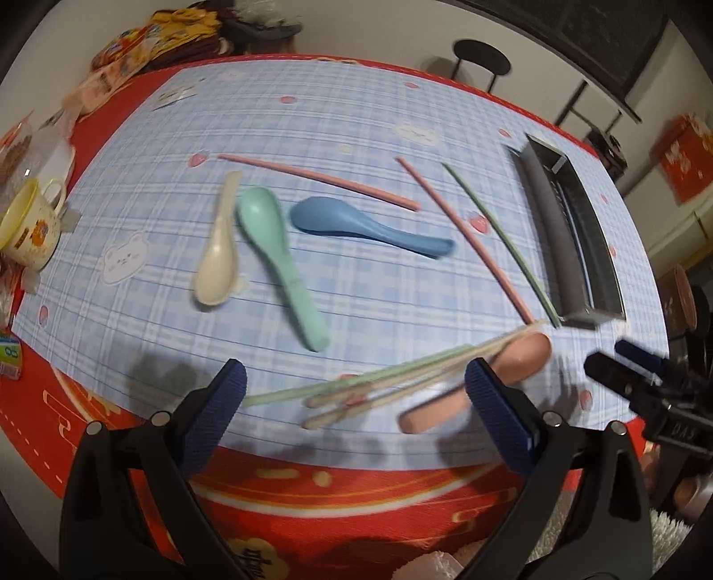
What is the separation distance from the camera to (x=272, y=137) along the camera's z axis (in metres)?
0.281

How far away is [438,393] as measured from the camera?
0.628 feet

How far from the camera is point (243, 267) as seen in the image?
0.212 m

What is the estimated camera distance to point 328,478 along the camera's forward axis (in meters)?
0.157

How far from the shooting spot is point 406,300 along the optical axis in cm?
21.9

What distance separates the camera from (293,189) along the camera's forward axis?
250 mm

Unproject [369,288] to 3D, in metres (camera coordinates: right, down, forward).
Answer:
(0.010, 0.002, 0.219)

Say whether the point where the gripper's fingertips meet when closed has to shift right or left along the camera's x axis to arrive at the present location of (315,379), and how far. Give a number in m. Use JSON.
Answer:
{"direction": "left", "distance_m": 0.029}

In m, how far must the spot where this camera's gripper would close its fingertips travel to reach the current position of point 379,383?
0.070

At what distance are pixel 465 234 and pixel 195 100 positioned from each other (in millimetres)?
448

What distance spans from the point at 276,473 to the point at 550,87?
166.4 cm

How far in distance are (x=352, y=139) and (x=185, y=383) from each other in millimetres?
303

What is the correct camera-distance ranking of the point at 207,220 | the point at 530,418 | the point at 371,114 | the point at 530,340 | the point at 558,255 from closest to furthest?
the point at 530,418 → the point at 530,340 → the point at 207,220 → the point at 558,255 → the point at 371,114

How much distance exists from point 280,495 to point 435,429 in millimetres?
124

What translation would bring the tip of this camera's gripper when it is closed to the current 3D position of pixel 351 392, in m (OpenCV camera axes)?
(-0.003, 0.040, 0.053)

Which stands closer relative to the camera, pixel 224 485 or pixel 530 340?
pixel 224 485

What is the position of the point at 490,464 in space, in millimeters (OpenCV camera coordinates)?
(110, 146, 170)

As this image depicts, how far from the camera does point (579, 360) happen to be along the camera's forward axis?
8.52 inches

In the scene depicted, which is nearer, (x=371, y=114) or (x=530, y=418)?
(x=530, y=418)

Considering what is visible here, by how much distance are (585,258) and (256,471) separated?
430 millimetres

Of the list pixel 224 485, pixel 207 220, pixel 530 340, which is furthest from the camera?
pixel 207 220

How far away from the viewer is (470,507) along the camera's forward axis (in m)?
0.153

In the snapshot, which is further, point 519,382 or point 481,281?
point 481,281

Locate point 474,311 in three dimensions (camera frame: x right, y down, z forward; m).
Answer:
(0.103, 0.022, 0.223)

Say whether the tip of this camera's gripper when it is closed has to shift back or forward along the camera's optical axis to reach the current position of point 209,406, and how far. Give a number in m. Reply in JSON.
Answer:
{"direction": "back", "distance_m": 0.055}

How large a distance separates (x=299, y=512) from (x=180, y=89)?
61.5cm

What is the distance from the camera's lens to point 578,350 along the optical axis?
0.221 meters
